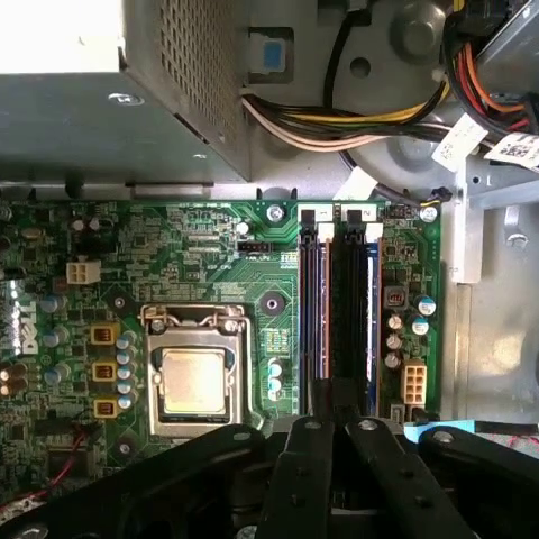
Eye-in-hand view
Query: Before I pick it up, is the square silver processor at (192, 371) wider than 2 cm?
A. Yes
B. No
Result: A. Yes
